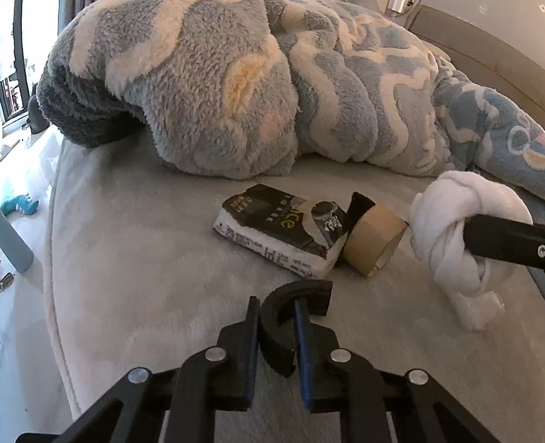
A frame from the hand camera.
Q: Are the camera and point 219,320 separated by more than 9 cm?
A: yes
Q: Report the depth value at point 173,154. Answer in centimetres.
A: approx. 14.7 cm
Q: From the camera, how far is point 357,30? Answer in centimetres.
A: approx. 22.7 cm
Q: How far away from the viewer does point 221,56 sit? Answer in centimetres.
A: approx. 11.6 cm
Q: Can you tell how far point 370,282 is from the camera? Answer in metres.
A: approx. 0.154 m
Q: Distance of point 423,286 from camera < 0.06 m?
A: no
